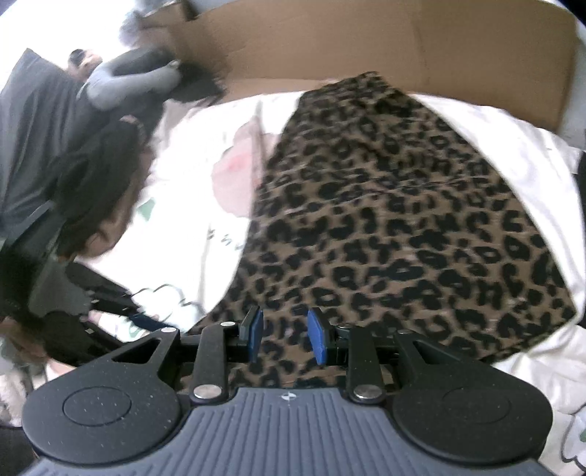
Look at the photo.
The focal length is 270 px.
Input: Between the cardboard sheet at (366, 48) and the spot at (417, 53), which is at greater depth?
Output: The cardboard sheet at (366, 48)
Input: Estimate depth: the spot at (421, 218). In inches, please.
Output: 9.0 in
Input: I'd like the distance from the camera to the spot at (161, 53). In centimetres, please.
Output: 56.2 cm
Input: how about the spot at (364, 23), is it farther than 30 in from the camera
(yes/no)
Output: No
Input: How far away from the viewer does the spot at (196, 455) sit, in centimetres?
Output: 3.6 cm
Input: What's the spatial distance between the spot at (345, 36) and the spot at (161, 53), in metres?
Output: 0.554 m
